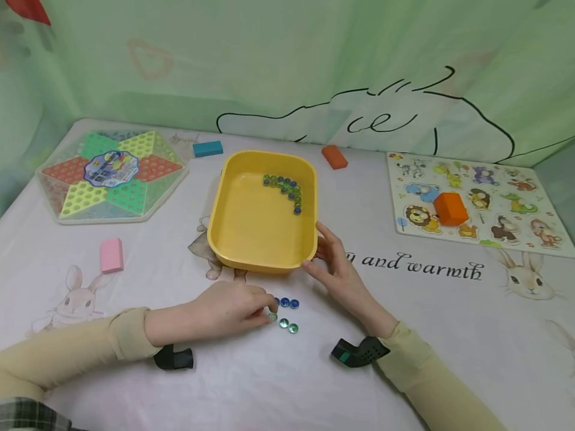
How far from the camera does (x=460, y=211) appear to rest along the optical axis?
0.543 meters

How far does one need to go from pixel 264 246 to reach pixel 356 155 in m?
0.329

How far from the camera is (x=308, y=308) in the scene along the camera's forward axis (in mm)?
433

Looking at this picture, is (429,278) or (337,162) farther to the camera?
(337,162)

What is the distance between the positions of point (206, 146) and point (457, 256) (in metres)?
0.519

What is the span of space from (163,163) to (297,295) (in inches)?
14.55

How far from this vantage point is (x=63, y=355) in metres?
0.269

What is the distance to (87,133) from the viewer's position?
1.843 ft

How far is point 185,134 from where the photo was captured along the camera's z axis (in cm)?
61.5

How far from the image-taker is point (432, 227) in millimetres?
557

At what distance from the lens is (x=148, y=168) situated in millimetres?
532

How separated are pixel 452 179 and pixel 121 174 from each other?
0.656 m

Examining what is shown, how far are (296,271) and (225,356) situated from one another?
0.561 ft

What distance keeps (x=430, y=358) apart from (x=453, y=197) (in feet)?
1.041

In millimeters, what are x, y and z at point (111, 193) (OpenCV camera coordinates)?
(-322, -45, 484)

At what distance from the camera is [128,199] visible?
48.5 centimetres

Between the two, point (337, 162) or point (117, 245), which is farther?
point (337, 162)

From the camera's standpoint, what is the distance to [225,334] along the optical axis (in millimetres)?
333

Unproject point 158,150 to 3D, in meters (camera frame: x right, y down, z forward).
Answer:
(-0.266, -0.151, 0.561)

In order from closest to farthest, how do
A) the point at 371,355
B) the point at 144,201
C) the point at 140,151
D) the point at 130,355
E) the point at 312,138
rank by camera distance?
the point at 130,355
the point at 371,355
the point at 144,201
the point at 140,151
the point at 312,138

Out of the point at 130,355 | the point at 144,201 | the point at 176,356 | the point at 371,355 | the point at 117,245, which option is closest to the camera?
the point at 130,355

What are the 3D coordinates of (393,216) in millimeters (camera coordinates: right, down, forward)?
(190, 1, 559)

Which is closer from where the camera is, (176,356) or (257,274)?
(176,356)
